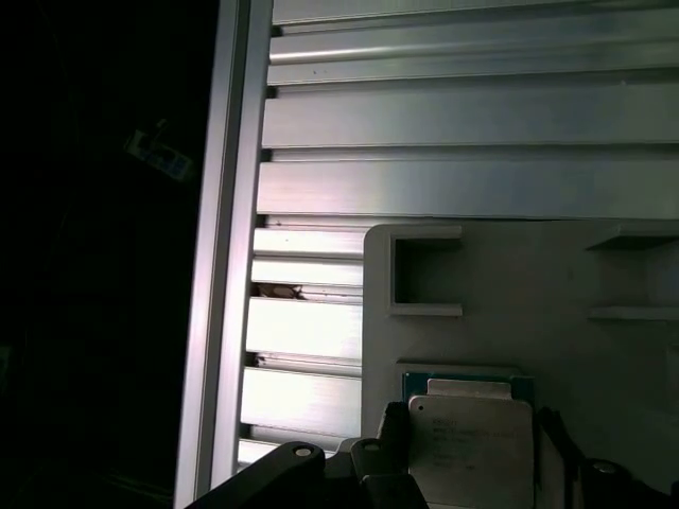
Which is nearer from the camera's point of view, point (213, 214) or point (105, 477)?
point (213, 214)

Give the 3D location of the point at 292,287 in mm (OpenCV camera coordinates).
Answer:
(-25, 14, 236)

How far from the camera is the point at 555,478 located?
101mm

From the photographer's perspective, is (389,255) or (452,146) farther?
(452,146)

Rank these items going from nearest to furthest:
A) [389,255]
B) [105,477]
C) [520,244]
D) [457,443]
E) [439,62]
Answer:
[457,443]
[389,255]
[520,244]
[439,62]
[105,477]

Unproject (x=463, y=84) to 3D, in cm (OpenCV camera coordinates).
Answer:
(6.8, -9.6, 22.6)

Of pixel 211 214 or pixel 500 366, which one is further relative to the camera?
pixel 211 214

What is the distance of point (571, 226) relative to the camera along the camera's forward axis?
0.200 m

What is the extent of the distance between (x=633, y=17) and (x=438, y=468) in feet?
0.772

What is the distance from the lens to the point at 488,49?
0.737 ft

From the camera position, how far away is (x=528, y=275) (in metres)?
0.201

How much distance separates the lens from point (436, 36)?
0.762 feet

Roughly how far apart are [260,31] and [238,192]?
3.97 inches

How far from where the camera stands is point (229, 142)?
24.9 centimetres

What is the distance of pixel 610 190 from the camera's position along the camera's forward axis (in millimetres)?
203

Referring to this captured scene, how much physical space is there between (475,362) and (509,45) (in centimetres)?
16.7

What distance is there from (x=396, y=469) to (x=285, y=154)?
194 millimetres

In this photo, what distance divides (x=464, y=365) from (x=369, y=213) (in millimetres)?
92

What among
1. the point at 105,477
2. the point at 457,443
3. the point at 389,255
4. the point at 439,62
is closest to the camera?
the point at 457,443

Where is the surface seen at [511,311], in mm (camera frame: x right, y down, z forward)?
(83, 23, 201)

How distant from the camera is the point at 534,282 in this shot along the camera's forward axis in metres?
0.200

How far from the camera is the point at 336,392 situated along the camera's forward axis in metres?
0.222
